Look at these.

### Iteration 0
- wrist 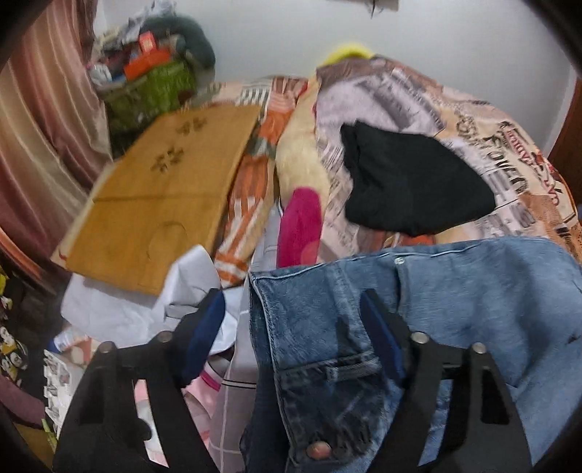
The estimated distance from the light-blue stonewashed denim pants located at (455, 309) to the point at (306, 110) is 49 cm.
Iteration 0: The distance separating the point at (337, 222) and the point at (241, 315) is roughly 14 cm.
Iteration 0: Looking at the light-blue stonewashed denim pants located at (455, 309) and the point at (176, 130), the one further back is the point at (176, 130).

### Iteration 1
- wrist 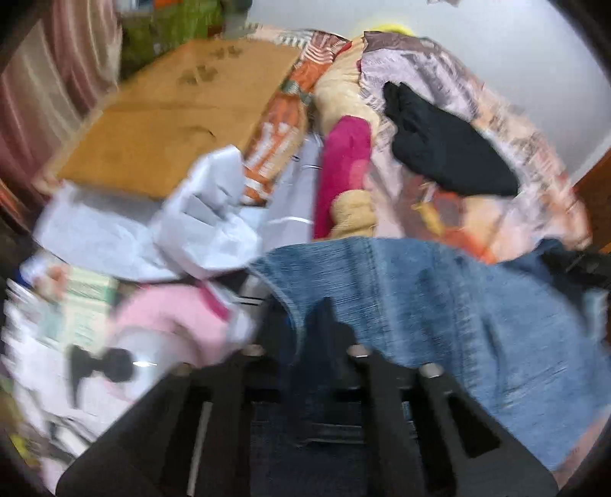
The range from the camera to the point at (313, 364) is 9 cm.
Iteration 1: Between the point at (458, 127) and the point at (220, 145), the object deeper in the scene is the point at (458, 127).
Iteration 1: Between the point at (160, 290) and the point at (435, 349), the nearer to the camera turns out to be the point at (435, 349).
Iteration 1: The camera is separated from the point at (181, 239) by 19 cm.
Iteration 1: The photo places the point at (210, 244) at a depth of 21 cm.
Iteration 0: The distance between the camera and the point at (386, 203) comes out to 25 cm.
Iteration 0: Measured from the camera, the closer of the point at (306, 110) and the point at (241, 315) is the point at (241, 315).
